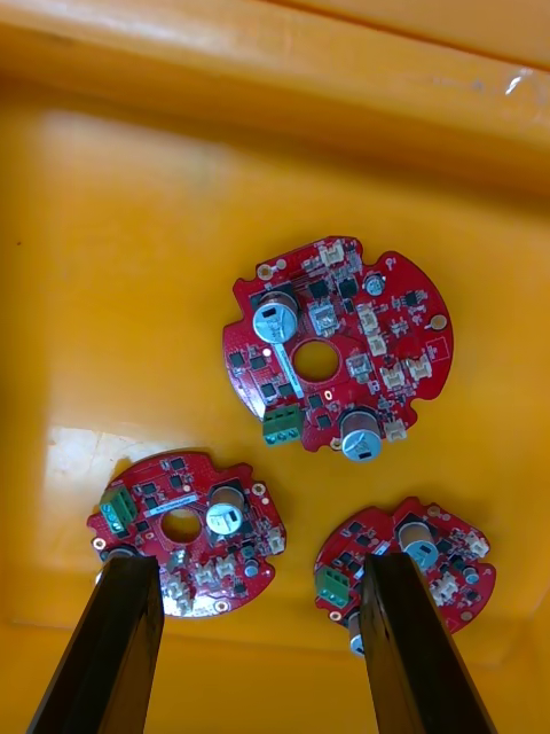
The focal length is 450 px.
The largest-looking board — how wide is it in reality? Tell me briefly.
Looks like 91 mm.
